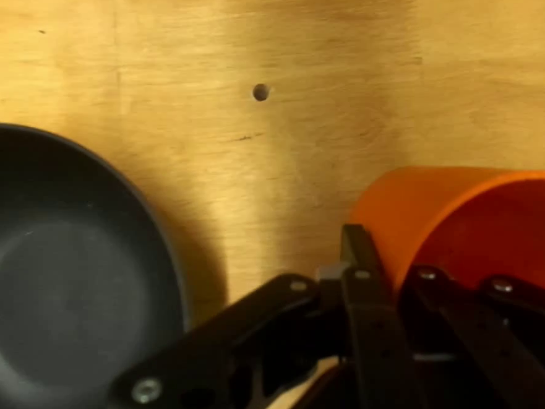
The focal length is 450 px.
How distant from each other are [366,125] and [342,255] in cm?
11.5

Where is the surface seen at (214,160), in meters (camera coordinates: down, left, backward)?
(-0.025, 0.033, -0.261)

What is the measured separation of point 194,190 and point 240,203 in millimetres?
27

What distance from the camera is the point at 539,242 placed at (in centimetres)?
17.6

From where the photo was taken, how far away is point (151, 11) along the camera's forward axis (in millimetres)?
271

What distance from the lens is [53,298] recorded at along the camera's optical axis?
0.26 meters

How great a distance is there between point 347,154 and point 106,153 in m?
0.14

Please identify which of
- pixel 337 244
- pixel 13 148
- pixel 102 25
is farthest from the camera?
pixel 102 25

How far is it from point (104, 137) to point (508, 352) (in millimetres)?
241

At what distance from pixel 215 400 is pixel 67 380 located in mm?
208

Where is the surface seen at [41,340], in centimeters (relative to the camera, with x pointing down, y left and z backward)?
(7.6, 12.9, -25.9)

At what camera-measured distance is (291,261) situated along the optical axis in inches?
9.97

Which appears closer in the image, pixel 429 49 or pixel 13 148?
pixel 13 148

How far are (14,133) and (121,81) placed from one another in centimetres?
8.1

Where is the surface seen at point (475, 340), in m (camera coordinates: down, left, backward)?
(0.028, -0.041, -0.091)

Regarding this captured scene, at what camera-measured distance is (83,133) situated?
0.27m

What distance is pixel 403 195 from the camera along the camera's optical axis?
159 mm

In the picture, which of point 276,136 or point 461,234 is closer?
point 461,234

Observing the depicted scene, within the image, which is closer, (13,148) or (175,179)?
(13,148)

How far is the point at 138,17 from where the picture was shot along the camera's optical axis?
0.890 ft

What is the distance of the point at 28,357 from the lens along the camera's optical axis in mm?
259

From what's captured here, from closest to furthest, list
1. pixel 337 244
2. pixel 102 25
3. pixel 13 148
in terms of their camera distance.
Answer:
pixel 13 148 < pixel 337 244 < pixel 102 25

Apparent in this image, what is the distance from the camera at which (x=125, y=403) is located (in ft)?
0.27
